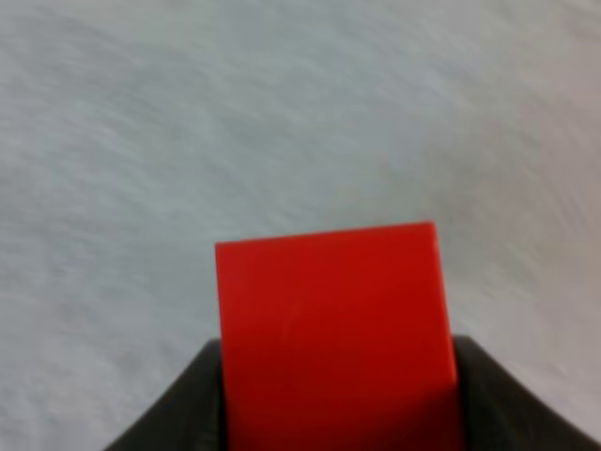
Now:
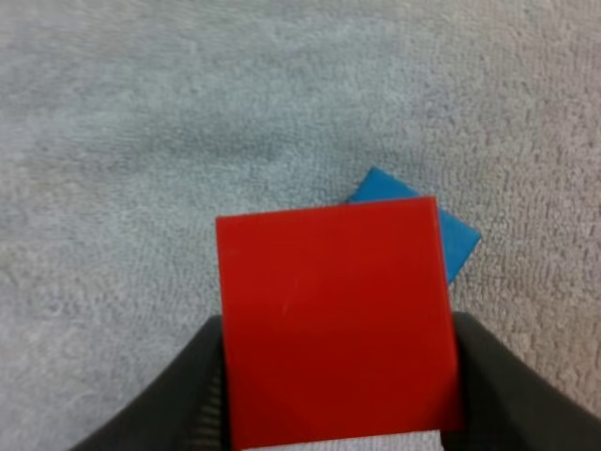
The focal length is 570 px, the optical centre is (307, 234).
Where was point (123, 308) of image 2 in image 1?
out of view
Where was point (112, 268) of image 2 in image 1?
out of view
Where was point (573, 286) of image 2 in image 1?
out of view
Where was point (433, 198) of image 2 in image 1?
moved
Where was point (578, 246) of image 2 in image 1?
out of view
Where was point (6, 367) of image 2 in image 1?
out of view
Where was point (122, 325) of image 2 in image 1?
out of view
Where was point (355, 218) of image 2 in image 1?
moved
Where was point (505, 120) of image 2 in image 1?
out of view
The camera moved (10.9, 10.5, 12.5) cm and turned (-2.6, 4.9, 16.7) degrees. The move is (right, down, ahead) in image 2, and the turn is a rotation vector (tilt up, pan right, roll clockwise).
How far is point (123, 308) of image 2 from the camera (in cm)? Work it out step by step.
In image 1: out of view, so can't triangulate
Estimated depth ≈ 20.4 cm
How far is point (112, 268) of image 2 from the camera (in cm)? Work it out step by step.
In image 1: out of view, so can't triangulate
Estimated depth ≈ 20.4 cm
